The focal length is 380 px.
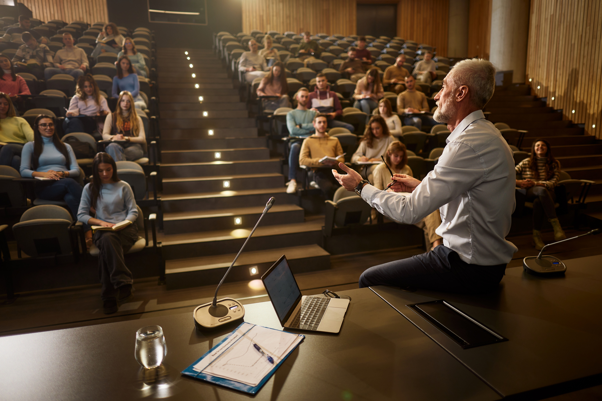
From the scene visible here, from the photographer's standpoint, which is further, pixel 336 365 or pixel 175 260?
pixel 175 260

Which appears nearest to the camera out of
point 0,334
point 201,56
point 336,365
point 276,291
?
point 336,365

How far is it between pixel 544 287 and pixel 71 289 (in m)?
2.88

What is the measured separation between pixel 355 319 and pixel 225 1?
1046cm

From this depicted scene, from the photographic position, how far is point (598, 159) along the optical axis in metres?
5.07

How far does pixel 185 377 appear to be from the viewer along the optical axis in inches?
34.9

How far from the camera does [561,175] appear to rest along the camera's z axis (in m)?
3.91

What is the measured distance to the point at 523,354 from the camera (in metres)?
0.95

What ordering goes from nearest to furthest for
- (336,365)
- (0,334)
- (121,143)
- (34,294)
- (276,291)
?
(336,365) < (276,291) < (0,334) < (34,294) < (121,143)

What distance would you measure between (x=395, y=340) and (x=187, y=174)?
11.0ft

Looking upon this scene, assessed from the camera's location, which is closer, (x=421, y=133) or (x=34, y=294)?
(x=34, y=294)

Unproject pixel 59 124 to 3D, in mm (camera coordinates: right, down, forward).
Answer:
(-2587, -814, 4035)

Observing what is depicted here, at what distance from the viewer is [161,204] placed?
3238 mm

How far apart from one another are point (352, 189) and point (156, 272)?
7.07ft

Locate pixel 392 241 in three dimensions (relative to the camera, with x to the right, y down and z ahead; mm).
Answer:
(833, 370, 3416)

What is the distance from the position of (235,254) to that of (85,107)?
8.19 ft

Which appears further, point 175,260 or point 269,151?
point 269,151

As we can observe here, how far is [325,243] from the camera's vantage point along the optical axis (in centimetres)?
325

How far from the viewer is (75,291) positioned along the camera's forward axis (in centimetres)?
267

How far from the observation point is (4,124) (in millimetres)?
3561

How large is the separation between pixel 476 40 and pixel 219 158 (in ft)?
29.2

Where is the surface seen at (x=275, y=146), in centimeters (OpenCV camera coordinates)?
(-32, -68, 474)

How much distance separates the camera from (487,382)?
84cm
